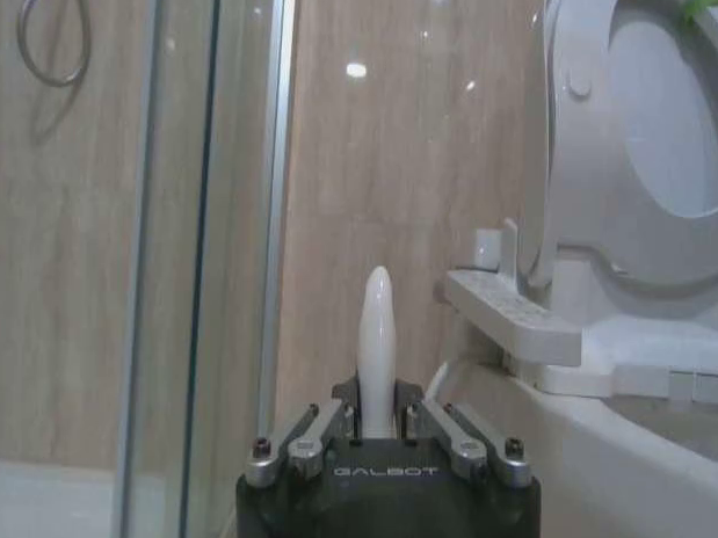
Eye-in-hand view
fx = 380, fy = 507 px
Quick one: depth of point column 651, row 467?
0.305 metres
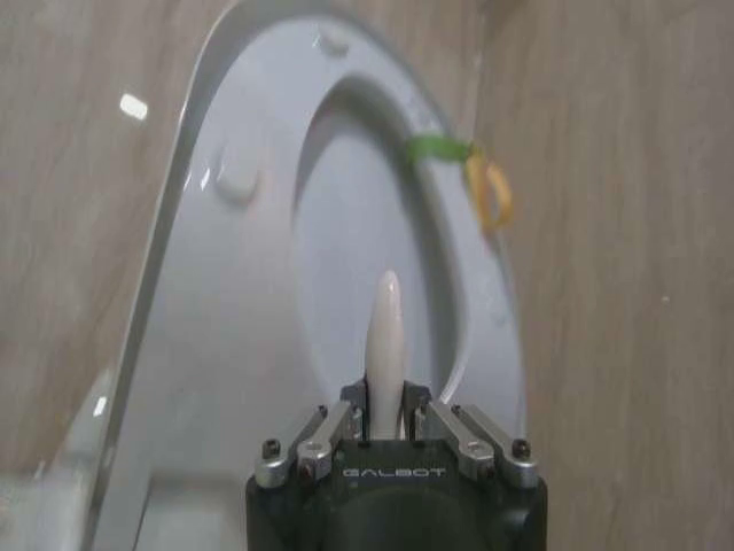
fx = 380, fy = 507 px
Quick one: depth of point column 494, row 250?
0.462 metres
